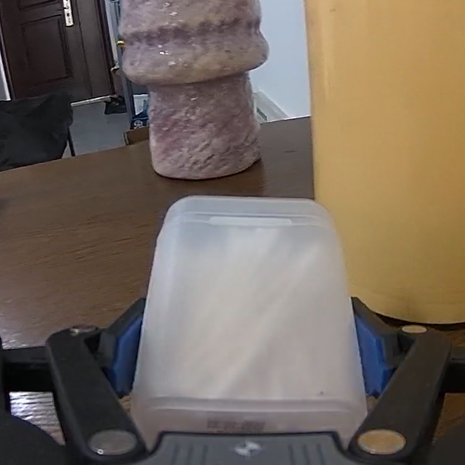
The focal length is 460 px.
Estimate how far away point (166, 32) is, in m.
0.347
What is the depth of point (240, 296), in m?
0.118
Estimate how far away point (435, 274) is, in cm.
20.4
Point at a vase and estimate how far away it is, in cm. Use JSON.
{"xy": [191, 12], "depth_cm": 34.0}
